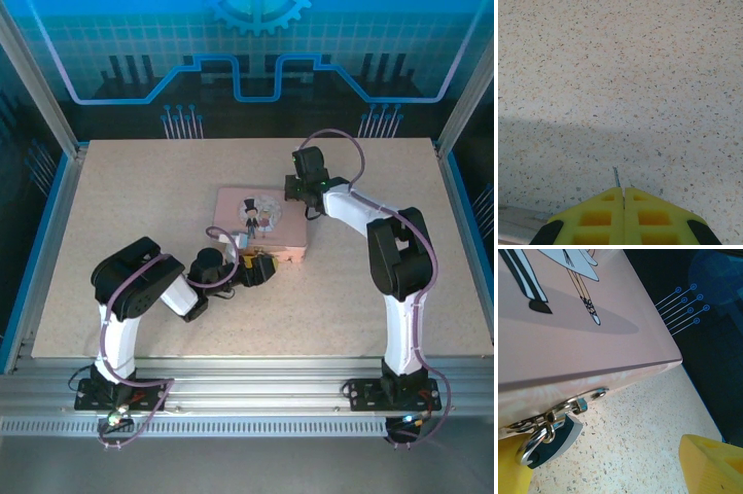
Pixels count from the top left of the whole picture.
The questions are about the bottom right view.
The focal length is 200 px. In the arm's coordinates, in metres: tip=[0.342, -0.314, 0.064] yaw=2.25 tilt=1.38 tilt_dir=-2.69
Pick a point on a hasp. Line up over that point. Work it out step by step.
Hasp: at (575, 403)
Where the gripper would land: (542, 469)
Error right in the picture ≈ -0.026 m (measured in the arm's xy plane; from this camera angle, the point appears right of the landing spot)
Error up in the picture ≈ 0.006 m
Picture right, in the arm's axes = (cos(yaw), sin(yaw)) = (cos(2.25), sin(2.25)) = (-0.628, 0.778)
Picture up, in the arm's axes = (-sin(yaw), cos(yaw)) = (-0.778, -0.628)
Move = error right × picture right + error up × picture up = -0.026 × (-0.628, 0.778) + 0.006 × (-0.778, -0.628) = (0.012, -0.024) m
Target = tip + move = (0.342, -0.314) + (0.012, -0.024) = (0.354, -0.338) m
Distance to move = √(0.012² + (-0.024)²) = 0.027 m
Lined up to begin with (within 0.02 m)? 0.027 ≥ 0.02, so no
